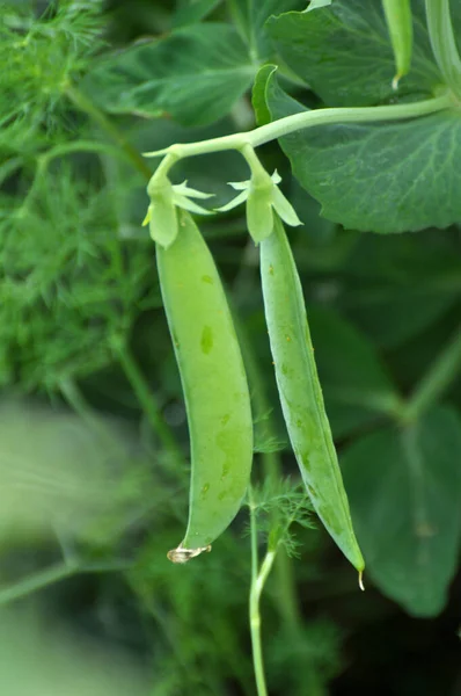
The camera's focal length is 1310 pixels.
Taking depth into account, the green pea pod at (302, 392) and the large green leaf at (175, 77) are 12.4cm apart.
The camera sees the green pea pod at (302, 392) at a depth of 26.4cm.
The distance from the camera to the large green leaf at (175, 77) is 35.3cm.
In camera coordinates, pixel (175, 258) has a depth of 25.5cm.
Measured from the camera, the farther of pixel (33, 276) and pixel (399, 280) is pixel (399, 280).
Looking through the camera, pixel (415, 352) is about 49.3cm away.
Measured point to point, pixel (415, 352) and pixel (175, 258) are 25.2cm apart.
